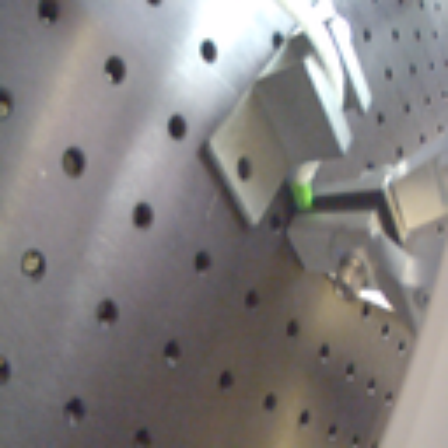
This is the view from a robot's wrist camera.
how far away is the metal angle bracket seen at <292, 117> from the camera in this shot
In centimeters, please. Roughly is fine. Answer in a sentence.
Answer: The depth is 13 centimetres.
